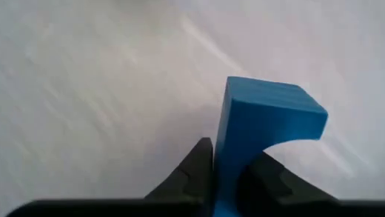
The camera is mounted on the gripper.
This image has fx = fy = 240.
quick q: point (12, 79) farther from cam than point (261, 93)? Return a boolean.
true
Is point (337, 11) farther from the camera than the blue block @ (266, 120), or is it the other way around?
point (337, 11)
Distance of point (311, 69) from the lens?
160mm
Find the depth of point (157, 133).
152mm
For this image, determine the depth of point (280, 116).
74mm
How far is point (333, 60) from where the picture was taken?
161mm
